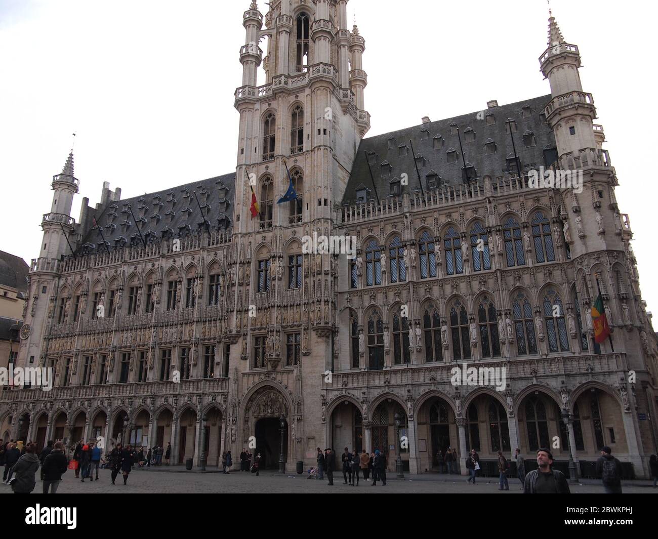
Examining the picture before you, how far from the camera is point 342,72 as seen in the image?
160 feet

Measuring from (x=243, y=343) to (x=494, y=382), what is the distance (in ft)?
59.3

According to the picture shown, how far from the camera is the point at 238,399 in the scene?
37.5m

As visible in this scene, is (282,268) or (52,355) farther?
(52,355)

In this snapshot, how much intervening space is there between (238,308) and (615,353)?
83.2 ft

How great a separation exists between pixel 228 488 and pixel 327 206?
908 inches

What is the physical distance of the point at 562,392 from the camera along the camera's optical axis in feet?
95.7

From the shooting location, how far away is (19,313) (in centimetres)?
6225

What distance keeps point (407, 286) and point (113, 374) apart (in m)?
27.4

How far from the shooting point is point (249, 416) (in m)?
37.2

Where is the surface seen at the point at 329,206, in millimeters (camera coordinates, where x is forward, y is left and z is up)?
(39875, -20, 4841)

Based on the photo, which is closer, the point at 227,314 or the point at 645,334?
the point at 645,334

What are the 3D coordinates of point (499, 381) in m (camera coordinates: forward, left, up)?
(31.08, -10.24, -6.72)

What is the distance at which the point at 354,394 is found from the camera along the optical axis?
3472cm

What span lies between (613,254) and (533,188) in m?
6.89

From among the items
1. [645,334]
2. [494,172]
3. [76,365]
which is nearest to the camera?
[645,334]

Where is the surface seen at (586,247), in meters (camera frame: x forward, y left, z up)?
(31.41, -15.63, 1.35)

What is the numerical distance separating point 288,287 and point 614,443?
23218 millimetres

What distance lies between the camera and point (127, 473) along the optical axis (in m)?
22.9

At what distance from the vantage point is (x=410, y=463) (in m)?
32.1

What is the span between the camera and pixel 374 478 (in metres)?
24.4

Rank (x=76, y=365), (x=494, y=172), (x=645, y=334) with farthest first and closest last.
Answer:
(x=76, y=365) > (x=494, y=172) > (x=645, y=334)
